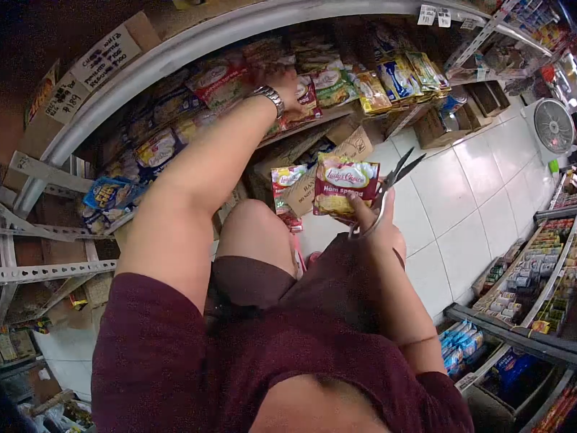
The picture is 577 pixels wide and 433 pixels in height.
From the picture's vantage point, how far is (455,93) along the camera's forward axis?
698mm

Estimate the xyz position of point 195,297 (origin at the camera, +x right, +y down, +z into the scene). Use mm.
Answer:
(-96, 82, 201)

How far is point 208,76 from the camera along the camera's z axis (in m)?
0.354

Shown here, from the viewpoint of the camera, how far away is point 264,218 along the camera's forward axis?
502 mm

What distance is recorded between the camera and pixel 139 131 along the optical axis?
1.206ft

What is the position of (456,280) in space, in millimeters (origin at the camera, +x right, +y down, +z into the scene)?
(890, 346, 886)

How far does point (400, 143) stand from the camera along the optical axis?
966 millimetres

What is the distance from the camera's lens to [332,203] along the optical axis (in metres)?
0.381

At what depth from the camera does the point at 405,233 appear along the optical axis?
97.3cm

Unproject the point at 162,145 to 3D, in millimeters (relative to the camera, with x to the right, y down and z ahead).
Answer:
(-270, -150, 398)

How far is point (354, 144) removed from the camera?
0.575 metres

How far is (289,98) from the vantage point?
0.349m

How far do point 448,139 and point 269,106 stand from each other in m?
1.116
